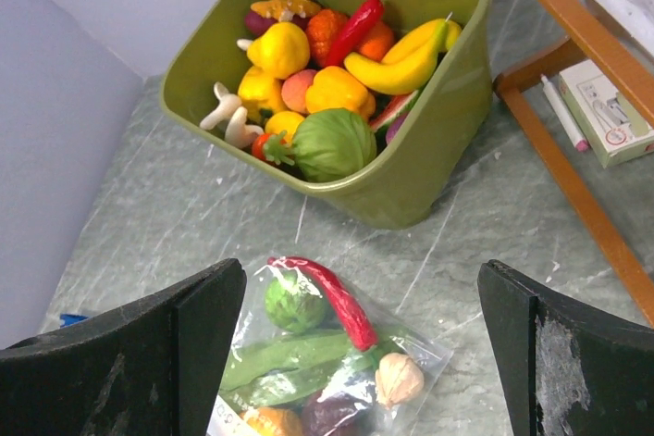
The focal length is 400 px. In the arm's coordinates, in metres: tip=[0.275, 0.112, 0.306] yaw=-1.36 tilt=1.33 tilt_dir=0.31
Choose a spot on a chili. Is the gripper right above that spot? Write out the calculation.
Chili: at (332, 294)
Spot straight below the gripper: (486, 356)
Offset right in the image: about -0.139 m
Offset up in the image: about 0.061 m
Image right, in the arm's axes = (cos(yaw), sin(yaw)) = (cos(-1.36), sin(-1.36)) = (0.209, -0.978)
Image up, in the arm's axes = (-sin(yaw), cos(yaw)) = (0.978, 0.209)
Move = offset right * image right + offset up * image up = -0.139 * (0.209, -0.978) + 0.061 * (0.978, 0.209) = (0.031, 0.149) m
Goal = tip + move = (0.275, 0.112) + (0.031, 0.149) = (0.306, 0.261) m
Distance to move = sqrt(0.031^2 + 0.149^2) = 0.152 m
Lined up (within 0.02 m)? 0.152 >= 0.02, so no
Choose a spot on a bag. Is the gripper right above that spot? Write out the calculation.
Bag: at (421, 345)
Spot straight below the gripper: (486, 356)
Offset right in the image: about -0.056 m
Offset up in the image: about 0.010 m
Image right, in the arm's axes = (cos(yaw), sin(yaw)) = (cos(-1.36), sin(-1.36)) = (0.209, -0.978)
Image up, in the arm's axes = (-sin(yaw), cos(yaw)) = (0.978, 0.209)
Move = offset right * image right + offset up * image up = -0.056 * (0.209, -0.978) + 0.010 * (0.978, 0.209) = (-0.002, 0.057) m
Goal = tip + move = (0.275, 0.112) + (-0.002, 0.057) = (0.273, 0.169) m
Distance to move = sqrt((-0.002)^2 + 0.057^2) = 0.057 m
Lined up (within 0.02 m)? 0.057 >= 0.02, so no
